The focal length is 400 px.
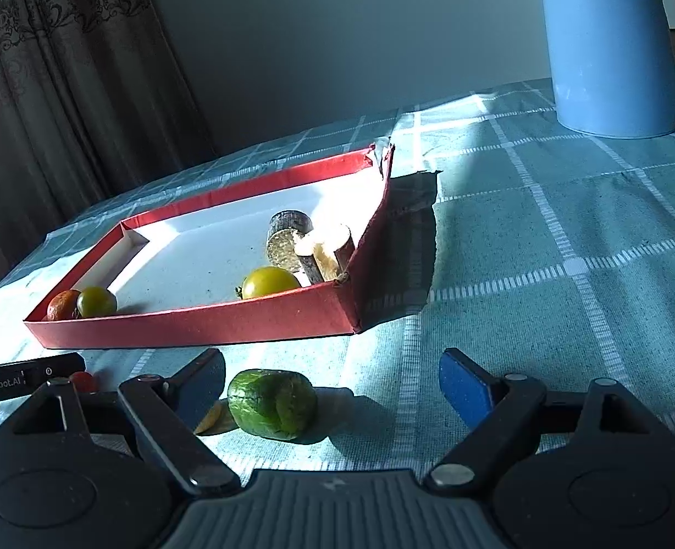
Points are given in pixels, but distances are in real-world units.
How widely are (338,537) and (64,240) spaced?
773 mm

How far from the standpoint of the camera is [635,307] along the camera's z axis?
0.520 ft

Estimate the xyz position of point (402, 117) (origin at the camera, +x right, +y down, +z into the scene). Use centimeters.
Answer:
(9.3, -22.3, 55.3)

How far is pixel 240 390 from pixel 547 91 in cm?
55.8

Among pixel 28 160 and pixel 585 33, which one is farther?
pixel 28 160

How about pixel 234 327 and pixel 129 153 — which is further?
pixel 129 153

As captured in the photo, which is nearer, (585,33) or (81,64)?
(585,33)

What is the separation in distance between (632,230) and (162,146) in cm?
137.5

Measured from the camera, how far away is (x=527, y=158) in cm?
32.4

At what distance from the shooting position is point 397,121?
541mm

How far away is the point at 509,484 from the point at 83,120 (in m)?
1.31

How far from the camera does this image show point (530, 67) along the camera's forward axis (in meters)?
0.87

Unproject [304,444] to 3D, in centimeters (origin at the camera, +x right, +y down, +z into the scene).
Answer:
(-1.4, 7.2, 16.4)

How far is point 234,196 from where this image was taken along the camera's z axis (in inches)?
15.71

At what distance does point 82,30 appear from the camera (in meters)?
0.90

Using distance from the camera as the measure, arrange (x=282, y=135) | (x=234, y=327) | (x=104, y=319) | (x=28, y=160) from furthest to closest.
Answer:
1. (x=282, y=135)
2. (x=28, y=160)
3. (x=104, y=319)
4. (x=234, y=327)

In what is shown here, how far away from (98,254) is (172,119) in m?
1.08

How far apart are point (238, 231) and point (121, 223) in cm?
18.0

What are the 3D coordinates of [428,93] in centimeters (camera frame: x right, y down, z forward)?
(25.3, -49.5, 103.9)

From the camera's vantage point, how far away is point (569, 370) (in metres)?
0.15

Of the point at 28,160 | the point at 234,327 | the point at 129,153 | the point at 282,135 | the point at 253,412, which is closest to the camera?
the point at 253,412

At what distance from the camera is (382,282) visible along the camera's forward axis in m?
0.24

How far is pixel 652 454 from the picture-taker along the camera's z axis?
2.01 inches
